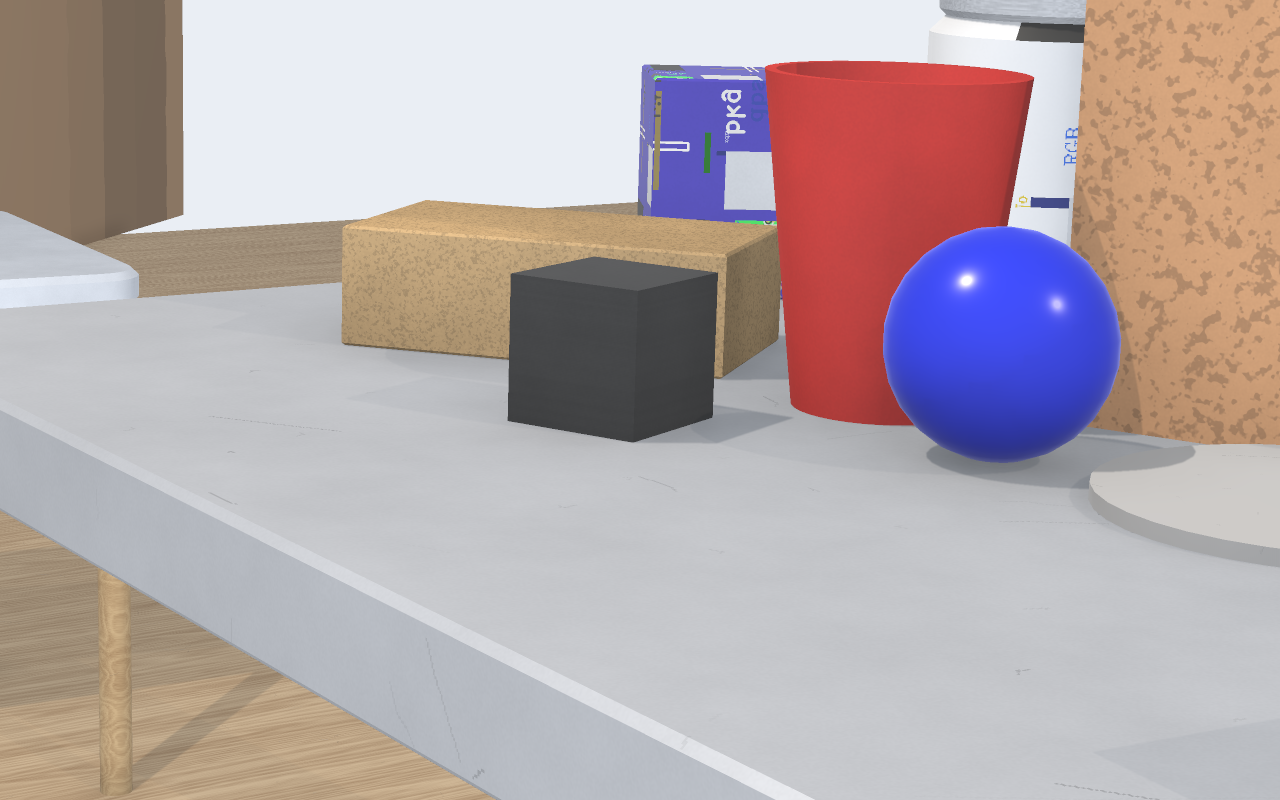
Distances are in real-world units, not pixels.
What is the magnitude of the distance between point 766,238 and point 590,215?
0.058m

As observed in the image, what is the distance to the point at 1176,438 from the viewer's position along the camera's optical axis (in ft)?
2.185

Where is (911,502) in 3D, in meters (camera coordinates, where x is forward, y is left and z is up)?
(0.593, -0.061, -0.023)

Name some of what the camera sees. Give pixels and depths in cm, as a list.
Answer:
- box (473, 252): 73.8 cm
- ball (1001, 344): 60.4 cm

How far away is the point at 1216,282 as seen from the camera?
2.145 feet

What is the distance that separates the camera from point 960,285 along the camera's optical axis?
61.0 centimetres

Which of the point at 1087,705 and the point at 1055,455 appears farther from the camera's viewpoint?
the point at 1055,455

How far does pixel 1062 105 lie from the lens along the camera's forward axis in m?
0.760

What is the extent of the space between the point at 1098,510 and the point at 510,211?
0.257 meters

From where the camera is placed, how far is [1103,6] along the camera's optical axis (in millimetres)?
658

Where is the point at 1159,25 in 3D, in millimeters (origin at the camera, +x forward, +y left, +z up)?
(651, -129, 93)

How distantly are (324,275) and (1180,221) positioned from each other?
442.8 centimetres

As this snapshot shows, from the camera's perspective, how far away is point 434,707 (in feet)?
1.630

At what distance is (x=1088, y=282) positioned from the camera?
0.615 m

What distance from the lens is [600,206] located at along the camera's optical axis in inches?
239.90

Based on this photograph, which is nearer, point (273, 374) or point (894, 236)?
point (894, 236)

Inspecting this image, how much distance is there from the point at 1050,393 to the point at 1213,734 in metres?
0.176

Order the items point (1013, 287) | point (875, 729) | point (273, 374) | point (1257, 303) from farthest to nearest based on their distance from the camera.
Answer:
point (273, 374) → point (1257, 303) → point (1013, 287) → point (875, 729)
